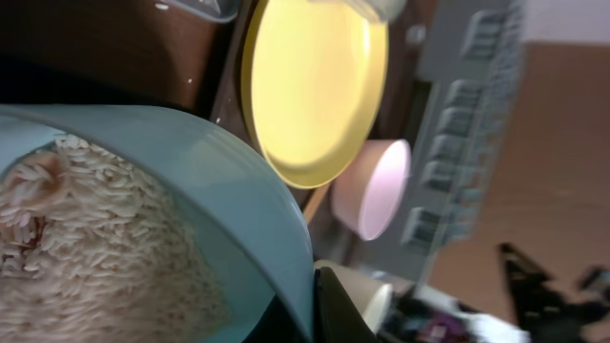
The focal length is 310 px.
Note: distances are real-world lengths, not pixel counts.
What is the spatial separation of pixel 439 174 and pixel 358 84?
0.686ft

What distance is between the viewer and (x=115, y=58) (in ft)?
0.467

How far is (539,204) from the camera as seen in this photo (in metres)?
0.854

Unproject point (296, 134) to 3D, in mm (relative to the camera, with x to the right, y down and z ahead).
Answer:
(-7, -31, 263)

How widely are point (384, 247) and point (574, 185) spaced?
2.254 ft

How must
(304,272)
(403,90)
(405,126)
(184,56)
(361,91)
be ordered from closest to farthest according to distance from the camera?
(304,272) < (184,56) < (361,91) < (403,90) < (405,126)

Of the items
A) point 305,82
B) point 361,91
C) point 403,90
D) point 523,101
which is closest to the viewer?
point 305,82

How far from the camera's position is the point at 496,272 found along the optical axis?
0.908 metres

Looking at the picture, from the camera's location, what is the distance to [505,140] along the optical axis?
908mm

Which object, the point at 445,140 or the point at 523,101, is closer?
the point at 445,140

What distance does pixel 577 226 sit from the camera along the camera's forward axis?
2.642 feet

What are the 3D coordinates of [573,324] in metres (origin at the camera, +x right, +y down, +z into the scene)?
(0.322, 0.184, 0.366)

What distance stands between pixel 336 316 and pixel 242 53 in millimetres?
164

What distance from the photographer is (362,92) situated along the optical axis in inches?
12.57

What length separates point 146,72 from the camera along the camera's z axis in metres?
0.155

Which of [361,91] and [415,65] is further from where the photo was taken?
[415,65]

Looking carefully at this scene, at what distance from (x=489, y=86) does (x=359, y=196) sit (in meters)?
0.261

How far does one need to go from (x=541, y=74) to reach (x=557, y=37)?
9.6 centimetres

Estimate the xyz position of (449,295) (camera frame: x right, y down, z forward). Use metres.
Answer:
(0.462, 0.397, 0.980)

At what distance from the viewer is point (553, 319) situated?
0.364 m

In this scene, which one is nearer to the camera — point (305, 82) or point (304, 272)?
point (304, 272)

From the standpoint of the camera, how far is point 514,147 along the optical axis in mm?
893
